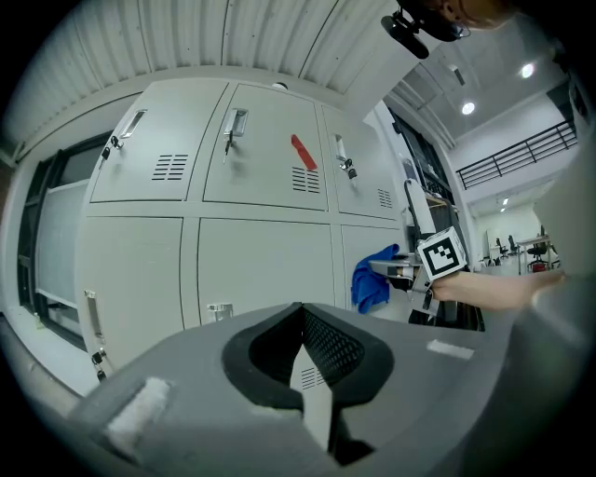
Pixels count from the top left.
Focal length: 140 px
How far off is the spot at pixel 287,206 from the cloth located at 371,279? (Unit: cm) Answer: approximately 25.5 centimetres
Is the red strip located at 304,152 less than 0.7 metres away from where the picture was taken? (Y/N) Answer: Y
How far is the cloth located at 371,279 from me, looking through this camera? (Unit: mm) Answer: approximately 304 millimetres
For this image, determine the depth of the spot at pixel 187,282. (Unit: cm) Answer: approximately 18.7 centimetres
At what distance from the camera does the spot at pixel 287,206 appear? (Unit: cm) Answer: approximately 28.0 centimetres
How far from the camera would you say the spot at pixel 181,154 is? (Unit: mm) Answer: approximately 208 millimetres
